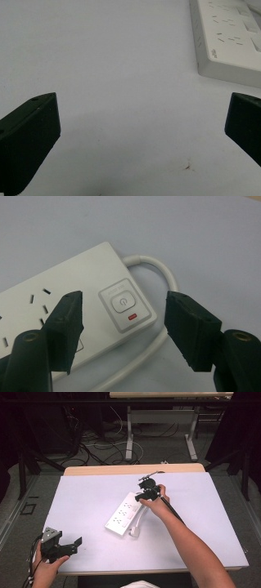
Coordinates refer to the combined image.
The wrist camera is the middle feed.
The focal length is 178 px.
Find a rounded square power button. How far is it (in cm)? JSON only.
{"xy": [122, 302], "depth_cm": 13.9}
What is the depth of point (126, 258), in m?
0.17
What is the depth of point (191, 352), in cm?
7.6
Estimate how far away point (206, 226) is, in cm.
18.8
